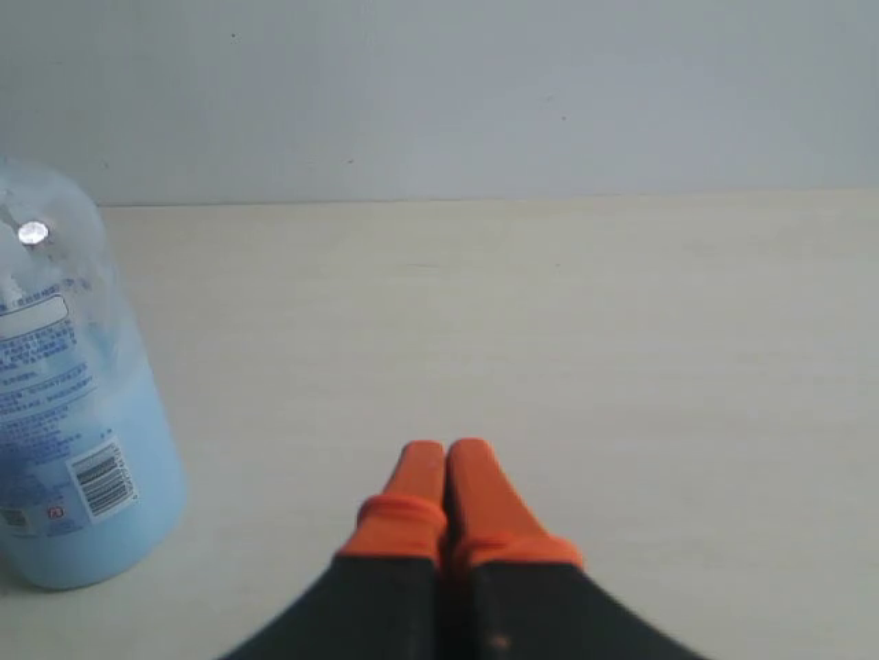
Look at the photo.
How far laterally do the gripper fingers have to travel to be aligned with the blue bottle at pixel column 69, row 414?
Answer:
Left by 14.7 cm.
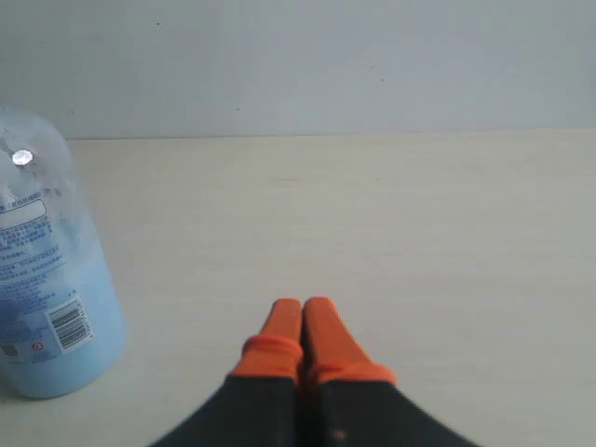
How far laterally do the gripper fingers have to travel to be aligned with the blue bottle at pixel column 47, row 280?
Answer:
Left by 14.7 cm.
